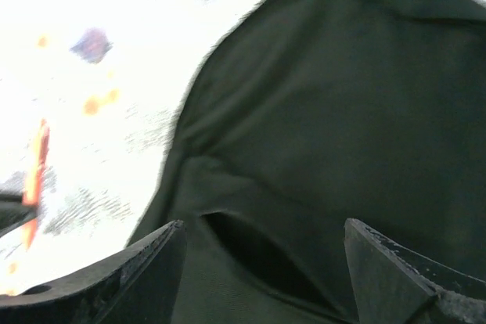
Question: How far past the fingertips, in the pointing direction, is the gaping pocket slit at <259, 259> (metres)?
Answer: 0.019 m.

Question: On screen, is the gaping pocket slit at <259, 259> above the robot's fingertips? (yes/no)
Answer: No.

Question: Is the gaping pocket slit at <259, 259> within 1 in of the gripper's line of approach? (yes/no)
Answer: No.

